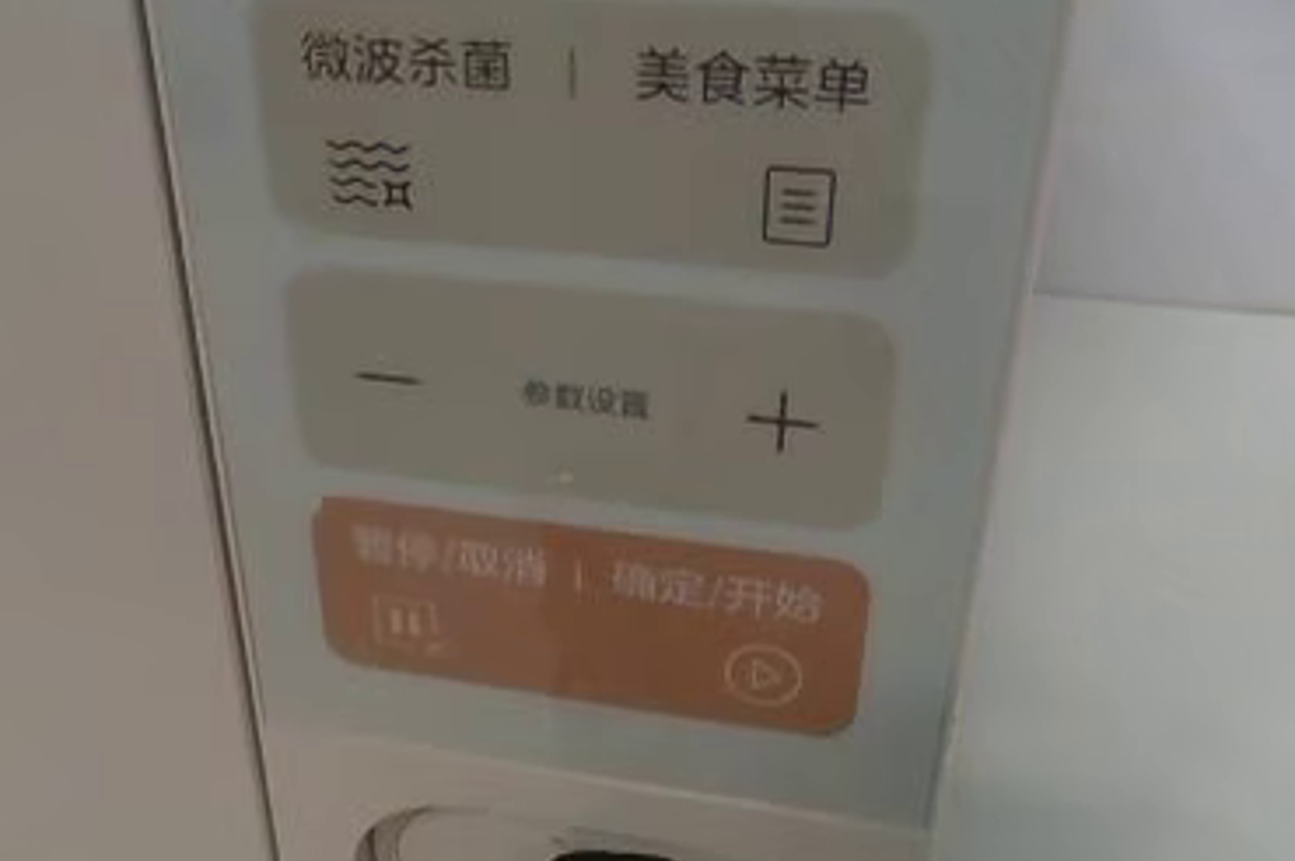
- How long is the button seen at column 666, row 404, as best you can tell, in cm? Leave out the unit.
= 5.9
